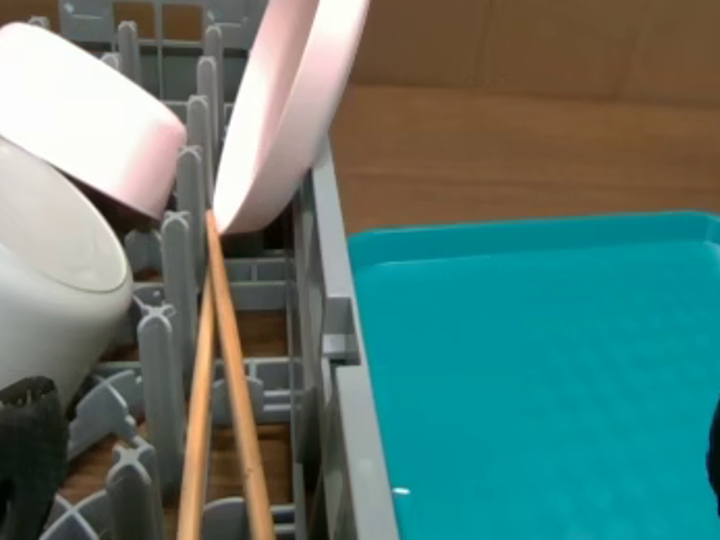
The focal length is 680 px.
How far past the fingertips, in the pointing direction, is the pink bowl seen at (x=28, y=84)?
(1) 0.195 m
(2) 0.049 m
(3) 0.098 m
1
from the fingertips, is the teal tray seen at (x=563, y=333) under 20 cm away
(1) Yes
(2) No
2
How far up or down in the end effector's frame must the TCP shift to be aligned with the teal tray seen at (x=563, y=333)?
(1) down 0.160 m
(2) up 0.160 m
1
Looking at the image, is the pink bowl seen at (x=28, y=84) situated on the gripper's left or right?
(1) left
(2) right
1
